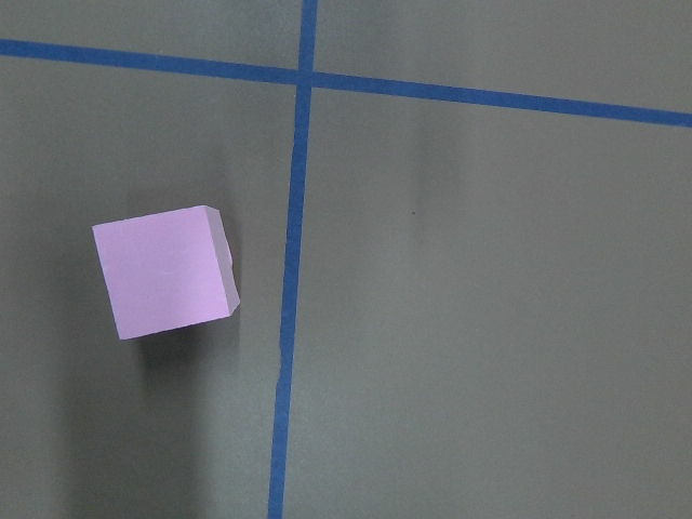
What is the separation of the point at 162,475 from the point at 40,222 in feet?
0.586

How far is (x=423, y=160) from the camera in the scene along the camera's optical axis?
0.331m

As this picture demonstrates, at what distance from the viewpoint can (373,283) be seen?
1.087 feet

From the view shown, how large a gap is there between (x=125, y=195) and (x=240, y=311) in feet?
0.338

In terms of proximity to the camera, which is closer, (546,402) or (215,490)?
(215,490)

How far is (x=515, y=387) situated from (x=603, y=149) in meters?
0.175

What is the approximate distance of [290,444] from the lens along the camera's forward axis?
330 millimetres

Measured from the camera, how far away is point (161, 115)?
1.034ft

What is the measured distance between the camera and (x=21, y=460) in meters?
0.314

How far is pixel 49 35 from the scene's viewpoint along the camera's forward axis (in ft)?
1.003

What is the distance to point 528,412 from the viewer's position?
0.346m

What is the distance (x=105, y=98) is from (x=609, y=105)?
332 mm

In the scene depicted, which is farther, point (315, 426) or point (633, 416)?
point (633, 416)

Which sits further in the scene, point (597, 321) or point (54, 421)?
point (597, 321)

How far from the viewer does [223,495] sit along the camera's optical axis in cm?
32.7

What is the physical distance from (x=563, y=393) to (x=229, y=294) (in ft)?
0.794

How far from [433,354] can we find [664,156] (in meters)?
0.213

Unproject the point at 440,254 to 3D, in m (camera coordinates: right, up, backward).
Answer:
(0.063, 0.002, -0.335)

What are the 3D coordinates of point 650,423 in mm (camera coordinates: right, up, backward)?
(218, -119, -357)

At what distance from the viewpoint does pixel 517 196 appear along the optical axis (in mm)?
338

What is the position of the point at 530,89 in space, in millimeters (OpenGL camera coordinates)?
(123, 113, -334)
